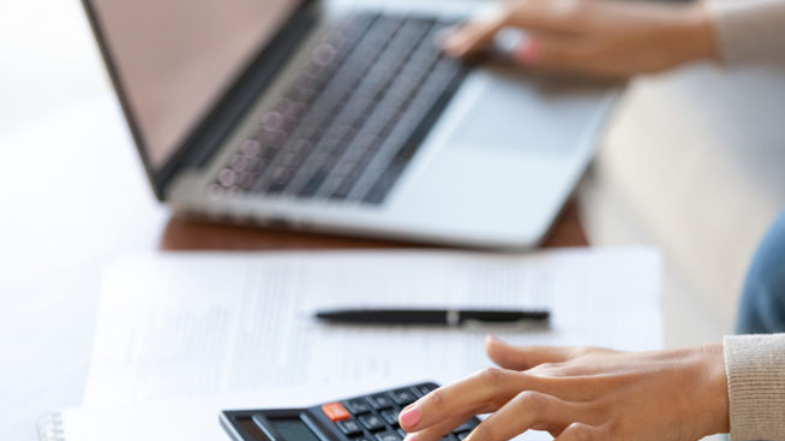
Report the depth difference of the laptop keyboard near 349,114 with respect to the calculator keypad near 389,437. Give it in millimeters. 280 mm
The pen clip near 504,325 is how far from the printed document near 295,349? Give it in millimeters. 114 mm
The printed document near 295,349: more than 1200 mm from the lens or not? Reply YES or NO. NO
What's the z-distance of the black pen from the camera? Give it in millimeters. 860 mm
From this vantage point, how far off is the pen clip? Give it in millimeters. 857 mm
How far back from the lens is the spot at 327,295? Give it in millimeters. 886 mm
